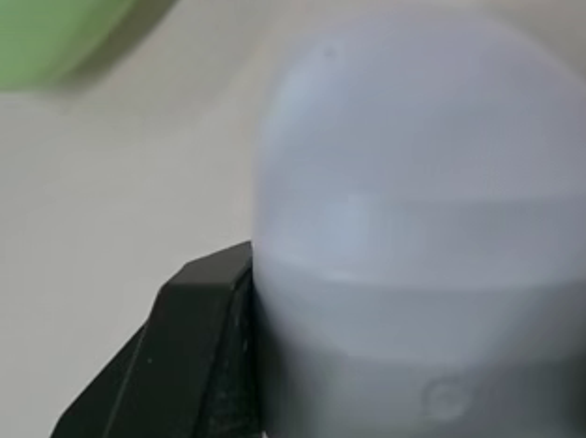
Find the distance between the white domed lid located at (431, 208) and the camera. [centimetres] It's 7.2 centimetres away.
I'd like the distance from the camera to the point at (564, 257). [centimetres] 7.3 centimetres, roughly.
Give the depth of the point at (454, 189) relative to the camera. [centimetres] The camera is 7.2 centimetres from the point at (454, 189).
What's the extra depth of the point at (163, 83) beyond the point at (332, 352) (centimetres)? 5.4 centimetres.
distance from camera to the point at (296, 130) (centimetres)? Somewhere near 8.0 centimetres.
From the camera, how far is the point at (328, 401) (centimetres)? I'd say 7.6 centimetres.
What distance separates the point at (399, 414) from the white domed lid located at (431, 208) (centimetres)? It's about 2.1 centimetres.
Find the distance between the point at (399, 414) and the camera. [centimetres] I'd estimate 7.3 centimetres.
